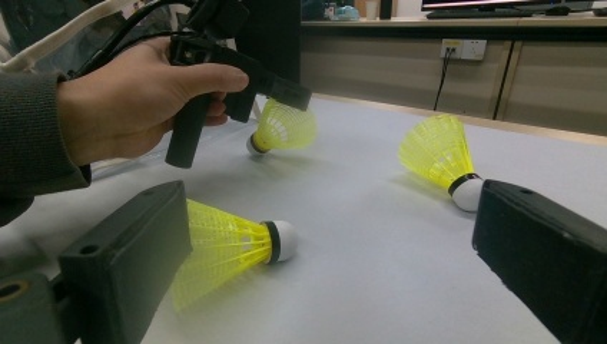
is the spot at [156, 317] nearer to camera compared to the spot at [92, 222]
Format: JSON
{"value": true}

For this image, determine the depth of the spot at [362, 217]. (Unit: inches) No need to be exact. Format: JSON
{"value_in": 10}

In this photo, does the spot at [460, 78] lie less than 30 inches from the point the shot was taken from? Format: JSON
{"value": false}

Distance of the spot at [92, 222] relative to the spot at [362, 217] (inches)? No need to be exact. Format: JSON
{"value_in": 9}

